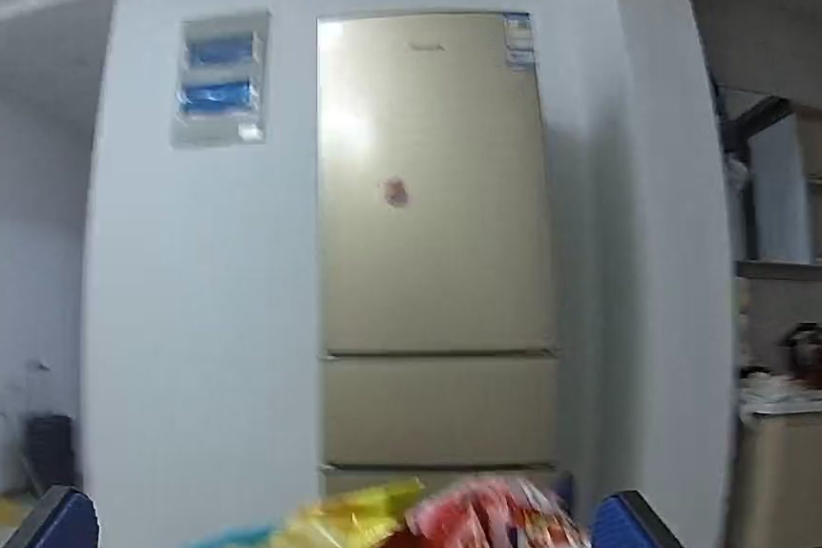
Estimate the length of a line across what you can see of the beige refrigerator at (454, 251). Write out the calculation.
Real size ≈ 50.4 cm
Edge pixels: (323, 253), (551, 251)
Size in pixels = √((551 − 323)² + (253 − 251)²) = 228 px
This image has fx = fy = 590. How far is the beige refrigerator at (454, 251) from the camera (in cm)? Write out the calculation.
Depth = focal length × real size ÷ size in pixels = 590 × 50.4 ÷ 228 = 130.4 cm
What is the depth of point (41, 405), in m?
3.335
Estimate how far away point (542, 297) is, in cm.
122.1
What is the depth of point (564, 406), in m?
1.700
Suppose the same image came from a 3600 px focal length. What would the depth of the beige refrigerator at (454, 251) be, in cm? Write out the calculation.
Depth = focal length × real size ÷ size in pixels = 3600 × 50.4 ÷ 228 = 795.8 cm
